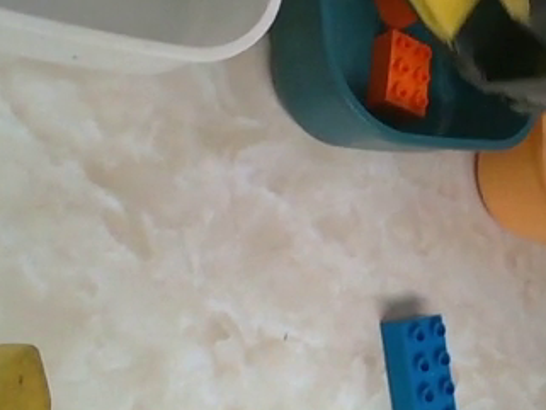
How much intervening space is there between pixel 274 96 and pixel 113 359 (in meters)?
0.159

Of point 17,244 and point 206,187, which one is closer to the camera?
point 17,244

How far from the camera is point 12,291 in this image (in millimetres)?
284

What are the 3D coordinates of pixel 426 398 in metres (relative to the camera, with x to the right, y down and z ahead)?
(0.084, 0.105, 0.371)

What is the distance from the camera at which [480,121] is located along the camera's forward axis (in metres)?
0.409

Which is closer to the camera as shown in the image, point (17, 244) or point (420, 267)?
point (17, 244)

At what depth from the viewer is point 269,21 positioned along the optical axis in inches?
11.46

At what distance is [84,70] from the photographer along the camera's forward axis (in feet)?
1.021

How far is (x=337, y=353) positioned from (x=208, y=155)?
127 millimetres

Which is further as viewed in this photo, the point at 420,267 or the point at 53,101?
the point at 420,267

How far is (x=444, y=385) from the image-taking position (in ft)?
1.230

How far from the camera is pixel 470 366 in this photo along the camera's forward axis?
1.380 ft

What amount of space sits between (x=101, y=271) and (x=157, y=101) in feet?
0.281

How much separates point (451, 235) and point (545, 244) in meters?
0.083

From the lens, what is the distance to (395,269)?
39.8 centimetres

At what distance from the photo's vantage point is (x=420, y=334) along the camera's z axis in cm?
37.4

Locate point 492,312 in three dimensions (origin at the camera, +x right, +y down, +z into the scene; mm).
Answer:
(144, 70, 439)
